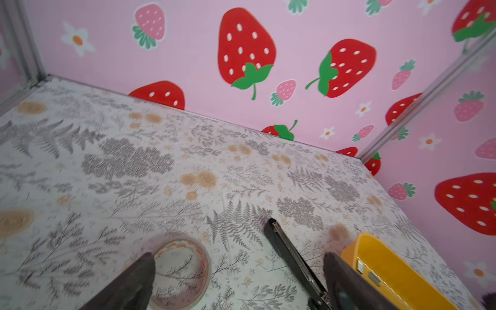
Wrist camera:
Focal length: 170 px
> In the approach direction, what's the distance between the fingertips and the yellow tray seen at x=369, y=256? [mm] Answer in JSON.
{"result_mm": 193}
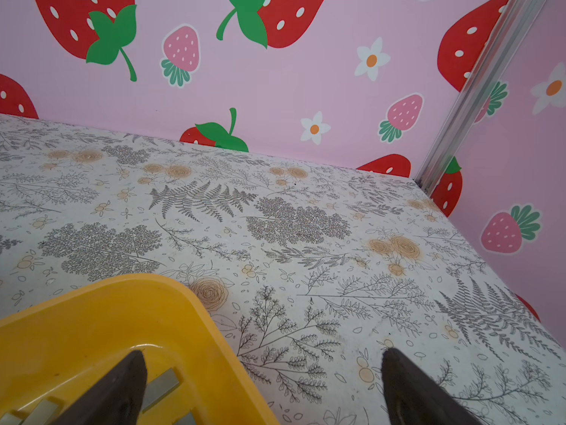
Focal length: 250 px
> In the approach direction, what's the distance between the fingertips and the yellow plastic tray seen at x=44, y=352? [mm] Answer in JSON.
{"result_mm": 47}
